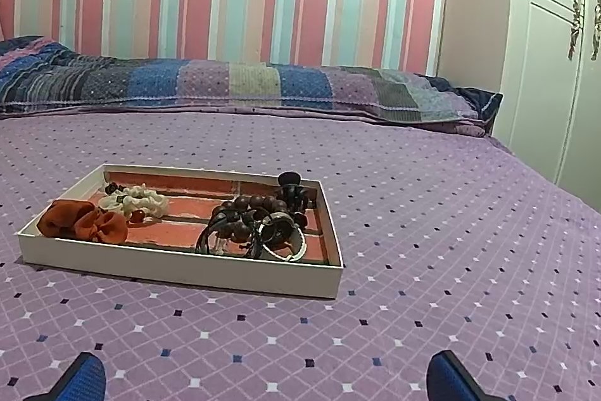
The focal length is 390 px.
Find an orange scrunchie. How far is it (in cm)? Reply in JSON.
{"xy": [66, 218], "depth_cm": 34.7}
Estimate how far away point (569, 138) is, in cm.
121.5
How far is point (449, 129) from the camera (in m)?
1.229
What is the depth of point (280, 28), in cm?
161.7
